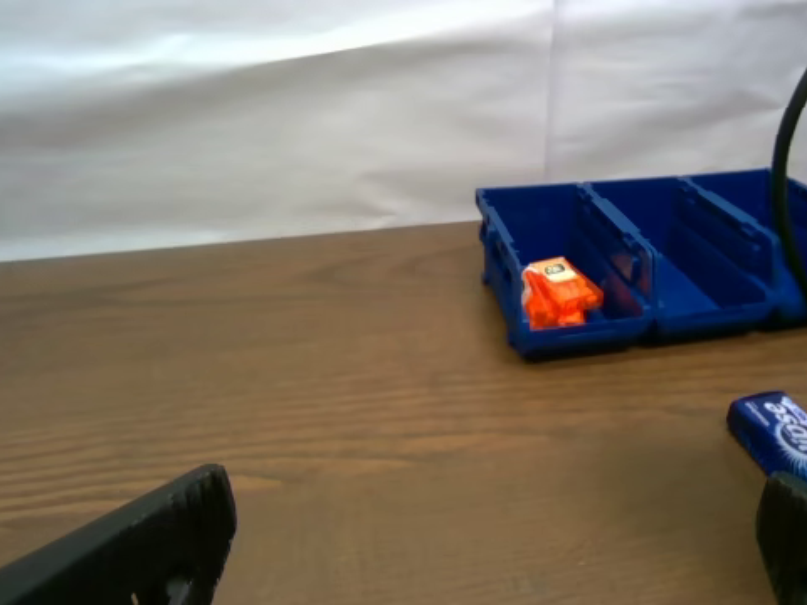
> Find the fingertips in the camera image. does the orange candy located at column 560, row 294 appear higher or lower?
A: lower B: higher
B
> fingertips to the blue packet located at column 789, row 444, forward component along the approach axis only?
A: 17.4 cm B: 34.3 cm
A
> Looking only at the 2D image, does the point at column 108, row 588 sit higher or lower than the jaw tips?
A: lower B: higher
A
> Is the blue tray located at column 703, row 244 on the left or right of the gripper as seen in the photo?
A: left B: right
B
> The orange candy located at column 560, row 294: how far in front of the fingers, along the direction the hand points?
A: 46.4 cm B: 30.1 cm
B
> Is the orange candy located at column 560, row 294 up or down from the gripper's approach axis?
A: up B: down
B
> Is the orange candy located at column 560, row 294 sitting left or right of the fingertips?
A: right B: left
A
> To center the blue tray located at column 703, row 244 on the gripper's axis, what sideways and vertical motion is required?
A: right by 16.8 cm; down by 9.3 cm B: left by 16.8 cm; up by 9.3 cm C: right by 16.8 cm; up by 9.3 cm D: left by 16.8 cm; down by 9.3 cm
A
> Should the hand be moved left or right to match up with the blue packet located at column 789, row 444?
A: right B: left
A
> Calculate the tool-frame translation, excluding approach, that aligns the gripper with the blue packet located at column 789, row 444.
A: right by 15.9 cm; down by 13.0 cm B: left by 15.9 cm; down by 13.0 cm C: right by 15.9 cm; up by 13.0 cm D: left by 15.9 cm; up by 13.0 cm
A
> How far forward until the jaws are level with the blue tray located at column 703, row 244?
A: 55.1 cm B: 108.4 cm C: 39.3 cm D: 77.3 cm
C
